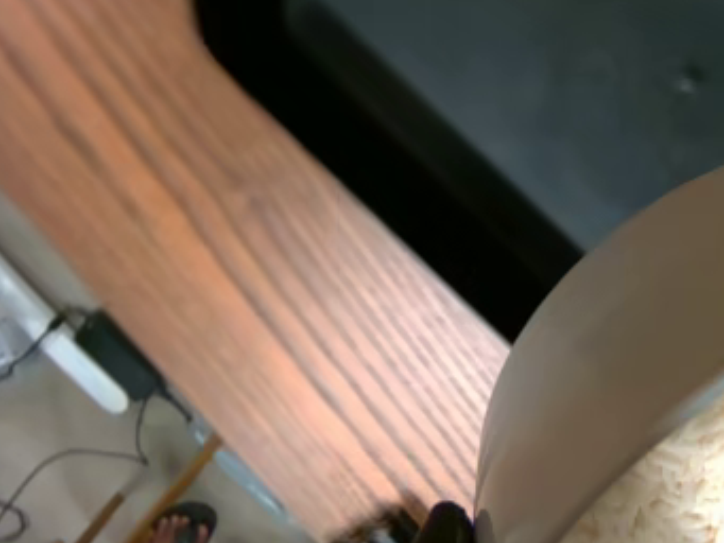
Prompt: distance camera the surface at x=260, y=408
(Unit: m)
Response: Approximately 0.333 metres

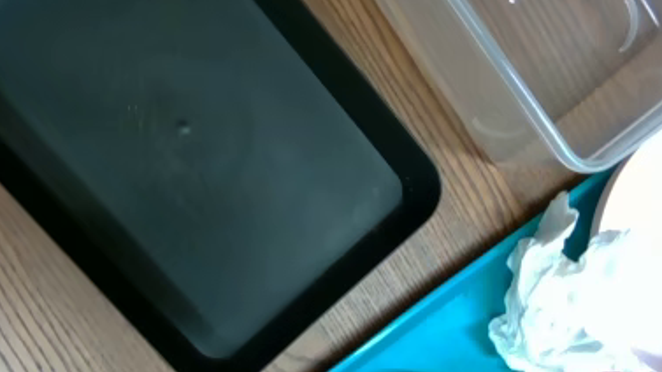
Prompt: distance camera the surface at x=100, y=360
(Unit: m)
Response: Approximately 0.330 metres

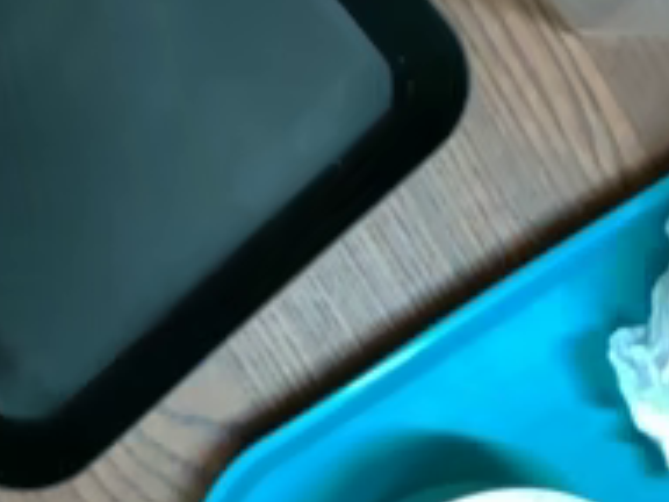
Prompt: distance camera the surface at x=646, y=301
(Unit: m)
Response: Approximately 0.396 metres

